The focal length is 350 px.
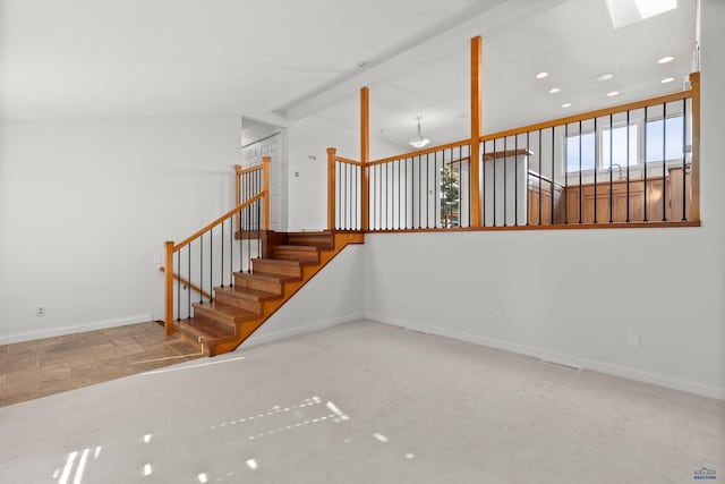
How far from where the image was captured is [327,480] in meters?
1.59

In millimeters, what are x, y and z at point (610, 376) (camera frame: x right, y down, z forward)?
(1953, 1063, 2752)

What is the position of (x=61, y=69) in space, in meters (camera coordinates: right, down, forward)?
(-2.53, -1.45, 2.94)

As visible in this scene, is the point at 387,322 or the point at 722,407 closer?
the point at 722,407

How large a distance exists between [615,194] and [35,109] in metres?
7.77

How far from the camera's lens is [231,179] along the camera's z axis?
5547 mm

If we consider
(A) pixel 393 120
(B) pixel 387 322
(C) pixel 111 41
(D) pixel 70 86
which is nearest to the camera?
(C) pixel 111 41

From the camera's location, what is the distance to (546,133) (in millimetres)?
7551

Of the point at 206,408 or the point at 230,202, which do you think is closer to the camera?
the point at 206,408

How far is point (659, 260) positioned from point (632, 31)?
2.89 meters

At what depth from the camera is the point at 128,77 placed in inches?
135

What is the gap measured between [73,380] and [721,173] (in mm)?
5018

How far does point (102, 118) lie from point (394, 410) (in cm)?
486

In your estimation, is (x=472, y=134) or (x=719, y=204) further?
(x=472, y=134)

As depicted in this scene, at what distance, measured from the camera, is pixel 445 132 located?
7785 millimetres

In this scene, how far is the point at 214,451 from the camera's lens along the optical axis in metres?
1.82

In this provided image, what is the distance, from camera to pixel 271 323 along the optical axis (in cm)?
385

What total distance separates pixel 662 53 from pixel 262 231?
570cm

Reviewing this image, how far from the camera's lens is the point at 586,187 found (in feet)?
20.1

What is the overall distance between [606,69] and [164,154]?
6234 mm

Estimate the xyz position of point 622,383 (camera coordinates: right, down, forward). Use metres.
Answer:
(1.95, 1.06, 2.62)

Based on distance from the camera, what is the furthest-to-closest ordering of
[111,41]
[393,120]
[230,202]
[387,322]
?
[393,120] → [230,202] → [387,322] → [111,41]

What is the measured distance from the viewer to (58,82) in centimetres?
316
